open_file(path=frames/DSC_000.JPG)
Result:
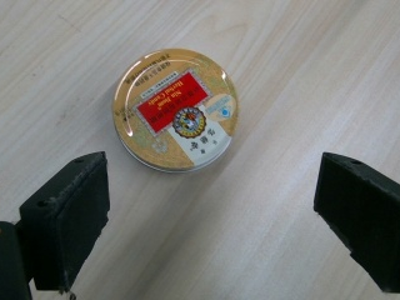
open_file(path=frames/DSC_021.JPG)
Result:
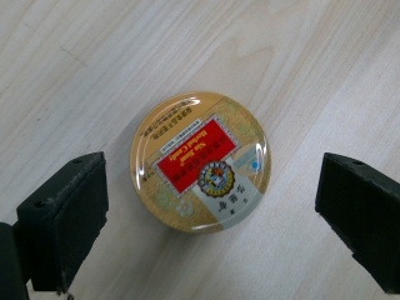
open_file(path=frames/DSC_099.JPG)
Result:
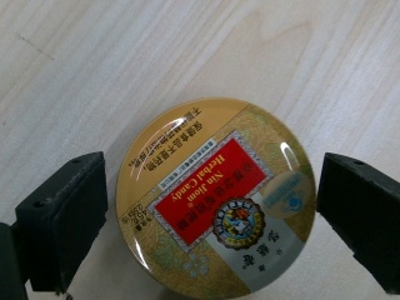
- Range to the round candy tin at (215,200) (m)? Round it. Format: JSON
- {"result_m": 0.09}
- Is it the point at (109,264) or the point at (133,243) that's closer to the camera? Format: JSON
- {"result": "point at (133,243)"}
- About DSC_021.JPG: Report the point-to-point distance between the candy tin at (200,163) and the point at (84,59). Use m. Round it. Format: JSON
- {"result_m": 0.09}
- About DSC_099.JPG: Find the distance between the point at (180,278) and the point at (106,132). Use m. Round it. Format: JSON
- {"result_m": 0.06}
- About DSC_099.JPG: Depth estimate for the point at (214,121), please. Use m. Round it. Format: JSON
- {"result_m": 0.09}
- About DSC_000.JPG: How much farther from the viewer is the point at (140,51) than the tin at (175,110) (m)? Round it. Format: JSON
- {"result_m": 0.03}
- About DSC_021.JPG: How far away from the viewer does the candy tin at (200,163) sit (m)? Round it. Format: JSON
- {"result_m": 0.13}
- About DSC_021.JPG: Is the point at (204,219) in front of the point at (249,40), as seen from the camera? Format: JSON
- {"result": true}
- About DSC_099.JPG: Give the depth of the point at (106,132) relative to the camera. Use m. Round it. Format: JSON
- {"result_m": 0.11}
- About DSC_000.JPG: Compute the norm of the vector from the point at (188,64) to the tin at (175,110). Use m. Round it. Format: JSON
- {"result_m": 0.03}
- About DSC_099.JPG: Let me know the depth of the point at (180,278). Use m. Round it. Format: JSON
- {"result_m": 0.09}
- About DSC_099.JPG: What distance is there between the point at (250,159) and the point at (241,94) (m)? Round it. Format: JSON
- {"result_m": 0.04}
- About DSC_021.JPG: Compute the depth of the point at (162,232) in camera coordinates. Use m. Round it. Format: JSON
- {"result_m": 0.15}
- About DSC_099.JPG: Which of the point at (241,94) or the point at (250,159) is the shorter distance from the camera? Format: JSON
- {"result": "point at (250,159)"}
